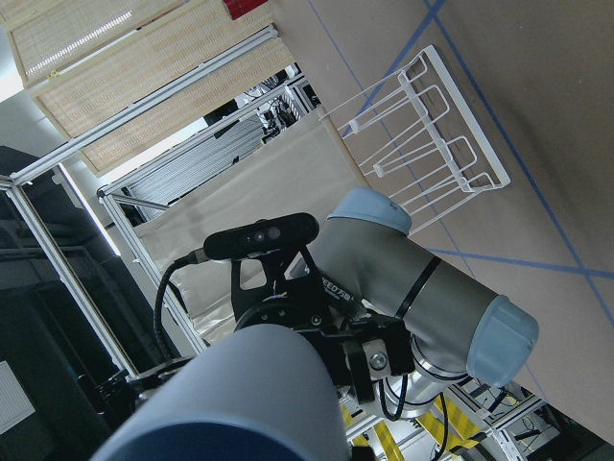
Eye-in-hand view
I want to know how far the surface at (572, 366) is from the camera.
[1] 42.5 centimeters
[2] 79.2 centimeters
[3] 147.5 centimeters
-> [2]
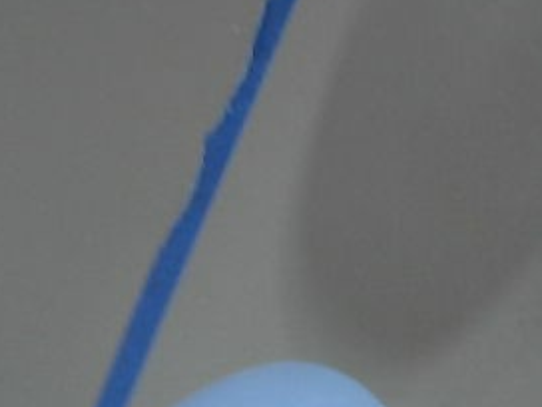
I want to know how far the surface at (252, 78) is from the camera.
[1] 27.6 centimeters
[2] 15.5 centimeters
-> [1]
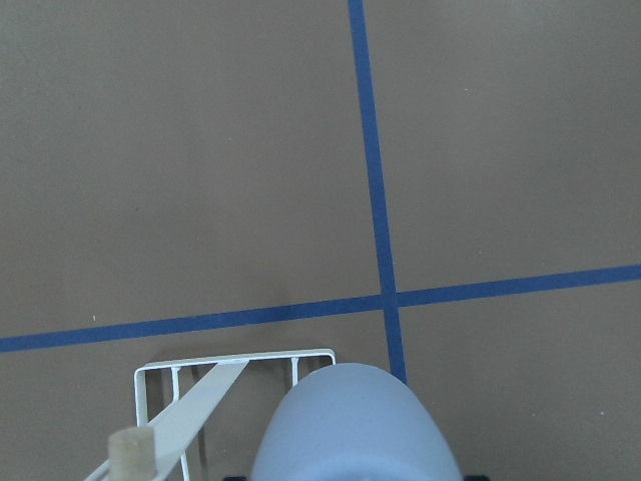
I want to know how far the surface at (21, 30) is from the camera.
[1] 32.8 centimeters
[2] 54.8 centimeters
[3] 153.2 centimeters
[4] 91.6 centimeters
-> [1]
